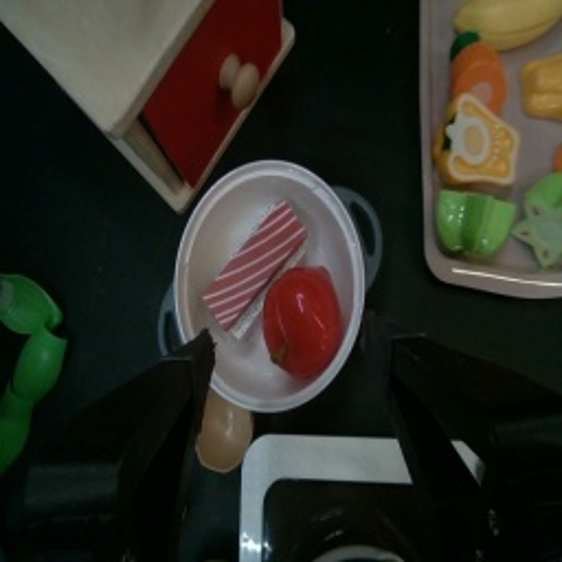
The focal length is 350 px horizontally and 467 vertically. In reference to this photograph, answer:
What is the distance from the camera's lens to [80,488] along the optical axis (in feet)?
0.224

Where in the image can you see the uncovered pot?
[275, 288]

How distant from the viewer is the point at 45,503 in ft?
0.223
